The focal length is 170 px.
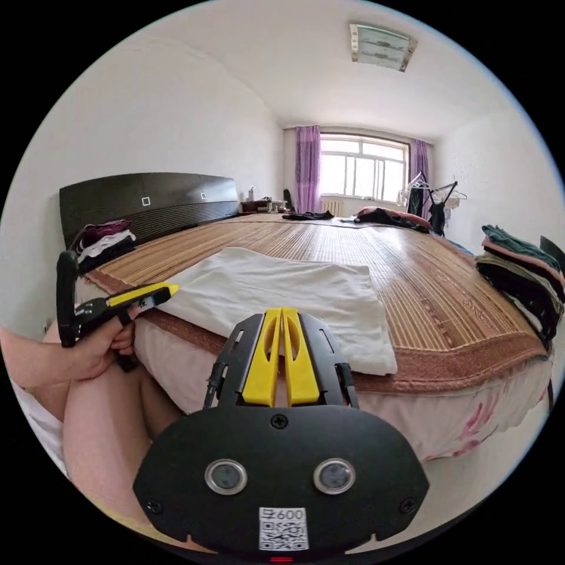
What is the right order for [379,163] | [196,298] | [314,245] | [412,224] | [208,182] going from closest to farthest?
[196,298]
[314,245]
[412,224]
[208,182]
[379,163]

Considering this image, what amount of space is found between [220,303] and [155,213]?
1724 millimetres

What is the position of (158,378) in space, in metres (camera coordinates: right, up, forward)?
(-0.244, -0.169, 0.244)

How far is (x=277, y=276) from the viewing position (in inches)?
15.46

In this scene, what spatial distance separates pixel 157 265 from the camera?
0.54m

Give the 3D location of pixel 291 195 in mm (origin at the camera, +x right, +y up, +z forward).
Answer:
(217, 2787, 4395)

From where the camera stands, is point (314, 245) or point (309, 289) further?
point (314, 245)

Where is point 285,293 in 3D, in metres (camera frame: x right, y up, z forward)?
(0.003, -0.005, 0.327)

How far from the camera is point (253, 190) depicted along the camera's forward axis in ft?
10.03

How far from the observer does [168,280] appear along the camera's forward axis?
1.251 ft

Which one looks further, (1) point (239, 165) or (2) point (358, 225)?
(1) point (239, 165)

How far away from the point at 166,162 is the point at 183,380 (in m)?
2.27

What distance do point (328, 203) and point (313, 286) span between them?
477.1 centimetres

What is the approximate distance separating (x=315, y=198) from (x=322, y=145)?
1.61m

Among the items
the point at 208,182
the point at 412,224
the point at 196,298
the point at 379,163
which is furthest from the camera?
the point at 379,163

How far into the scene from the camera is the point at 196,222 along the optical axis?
1.84 metres

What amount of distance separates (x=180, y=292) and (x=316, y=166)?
16.007ft

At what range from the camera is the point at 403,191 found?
298.3cm

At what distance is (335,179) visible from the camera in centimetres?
388.5

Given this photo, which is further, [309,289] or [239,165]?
[239,165]

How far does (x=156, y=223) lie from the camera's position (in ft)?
4.28

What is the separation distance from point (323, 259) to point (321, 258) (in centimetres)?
1.6

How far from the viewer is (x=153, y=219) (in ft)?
4.14
